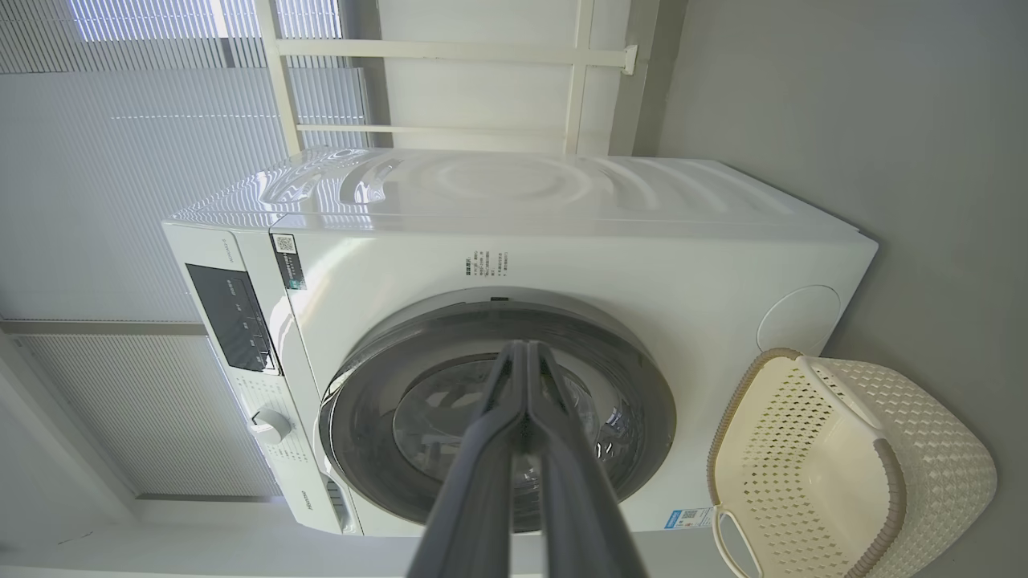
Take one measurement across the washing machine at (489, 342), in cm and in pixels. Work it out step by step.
Physical size ≈ 75.0 cm
Opposite edges: (212, 342), (825, 342)
Apparent size = 825 − 212 = 613 px
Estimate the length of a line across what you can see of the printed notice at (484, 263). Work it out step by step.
Physical size ≈ 4.7 cm
Opposite edges: (464, 263), (508, 263)
Apparent size = 508 − 464 = 44 px
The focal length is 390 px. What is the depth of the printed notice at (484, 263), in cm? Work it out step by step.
Distance from the camera = focal length × physical size ÷ apparent size = 390 × 4.7 ÷ 44 = 41.7 cm
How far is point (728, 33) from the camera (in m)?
0.75
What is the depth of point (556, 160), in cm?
66.9
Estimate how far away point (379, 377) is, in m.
0.44
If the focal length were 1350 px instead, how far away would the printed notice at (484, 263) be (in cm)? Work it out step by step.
Distance from the camera = focal length × physical size ÷ apparent size = 1350 × 4.7 ÷ 44 = 144.2 cm
